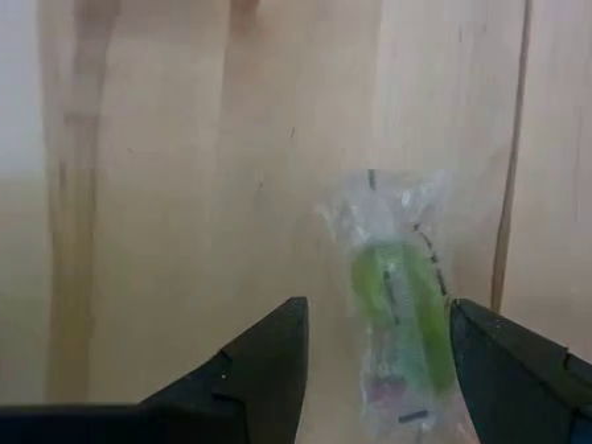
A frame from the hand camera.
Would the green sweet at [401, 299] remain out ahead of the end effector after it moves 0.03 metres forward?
no
